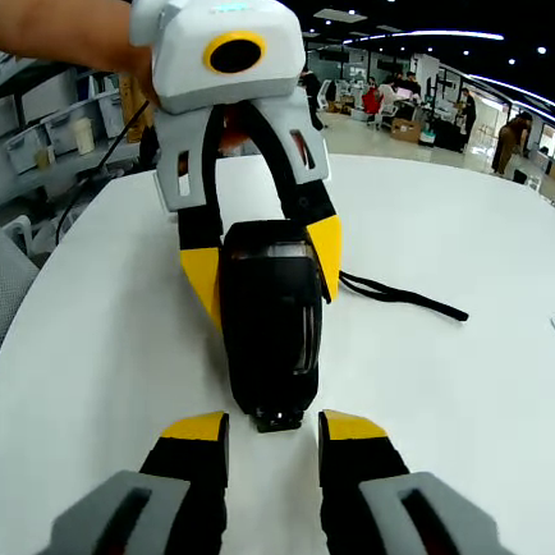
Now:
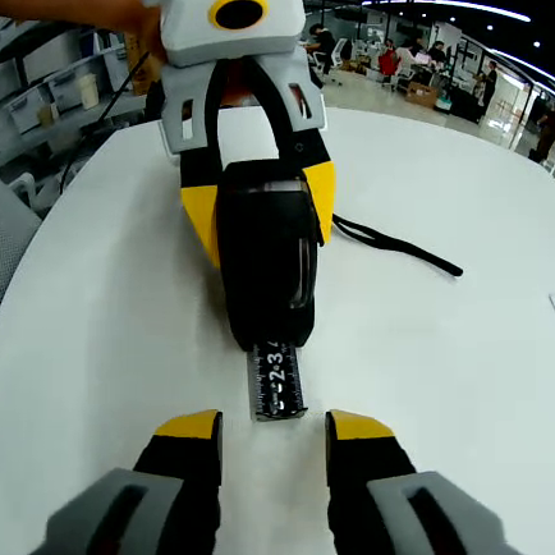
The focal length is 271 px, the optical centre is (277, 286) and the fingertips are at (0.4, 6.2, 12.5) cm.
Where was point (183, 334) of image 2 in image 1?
[185, 392]
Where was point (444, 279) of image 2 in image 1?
[450, 325]
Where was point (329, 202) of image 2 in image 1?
[335, 259]
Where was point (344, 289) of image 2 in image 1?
[350, 345]
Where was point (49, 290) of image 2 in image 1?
[47, 341]
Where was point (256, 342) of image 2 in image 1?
[259, 406]
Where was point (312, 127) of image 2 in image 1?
[316, 178]
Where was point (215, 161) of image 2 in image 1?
[215, 221]
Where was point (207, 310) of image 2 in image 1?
[209, 370]
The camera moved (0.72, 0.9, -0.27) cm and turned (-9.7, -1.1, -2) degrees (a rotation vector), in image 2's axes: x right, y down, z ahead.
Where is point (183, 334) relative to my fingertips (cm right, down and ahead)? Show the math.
In image 1: (185, 392)
Lens distortion: too large to triangulate
Estimated depth: about 15.8 cm
Right of the camera: about -5.8 cm
Down from the camera: about 2.9 cm
Offset = (right, down, depth) - fingertips = (-5.8, 2.9, 15.8) - (0.4, 6.2, 12.5) = (-6.2, -3.3, 3.3) cm
Between the fingers? no
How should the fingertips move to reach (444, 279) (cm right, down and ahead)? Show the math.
In image 1: (450, 325)
Lens distortion: too large to triangulate
Estimated depth: about 18.7 cm
Right of the camera: about 13.4 cm
Down from the camera: about -0.6 cm
Offset = (right, down, depth) - fingertips = (13.4, -0.6, 18.7) - (0.4, 6.2, 12.5) = (13.0, -6.8, 6.2) cm
Between the fingers? no
